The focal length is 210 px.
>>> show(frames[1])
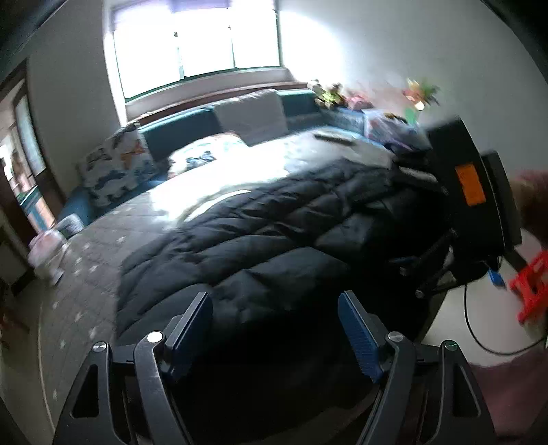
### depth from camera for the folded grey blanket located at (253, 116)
5.8 feet

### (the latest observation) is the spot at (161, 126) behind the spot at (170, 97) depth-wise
no

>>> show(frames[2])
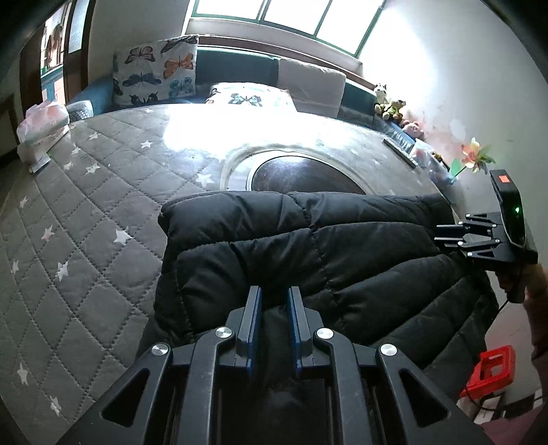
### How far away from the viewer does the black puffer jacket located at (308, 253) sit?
0.5 feet

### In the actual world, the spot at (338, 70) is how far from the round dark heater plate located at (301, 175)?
7.7 feet

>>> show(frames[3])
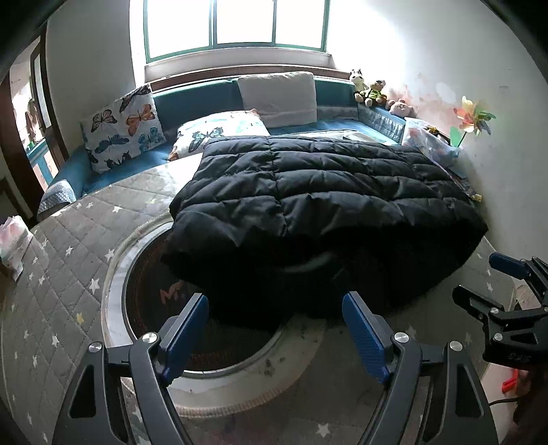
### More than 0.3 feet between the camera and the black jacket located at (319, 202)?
yes

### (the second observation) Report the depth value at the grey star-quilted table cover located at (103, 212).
0.7 feet

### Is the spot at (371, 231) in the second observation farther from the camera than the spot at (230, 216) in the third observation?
no

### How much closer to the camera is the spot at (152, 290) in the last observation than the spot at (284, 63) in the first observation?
7.0 feet

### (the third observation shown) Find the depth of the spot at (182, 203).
0.8 feet

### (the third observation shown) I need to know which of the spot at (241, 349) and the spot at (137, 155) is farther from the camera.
the spot at (137, 155)

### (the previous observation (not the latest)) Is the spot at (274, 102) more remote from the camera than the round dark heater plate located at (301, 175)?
yes

